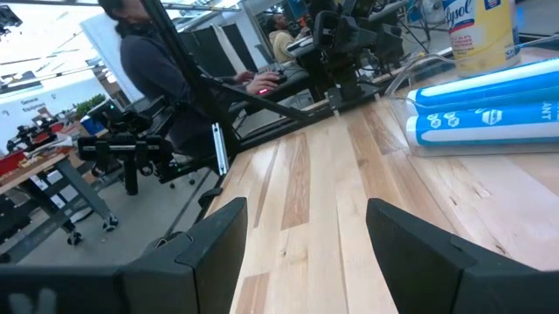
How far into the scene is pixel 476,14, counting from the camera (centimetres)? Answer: Somewhere near 51.6 centimetres.
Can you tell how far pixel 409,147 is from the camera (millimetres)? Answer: Around 466 millimetres.
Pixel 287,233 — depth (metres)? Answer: Pixel 287,233 sits about 0.413 metres away.
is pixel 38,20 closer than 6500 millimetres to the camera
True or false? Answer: true
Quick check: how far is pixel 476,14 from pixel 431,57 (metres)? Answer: That's roughly 0.252 metres.
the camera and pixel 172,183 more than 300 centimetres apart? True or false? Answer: true
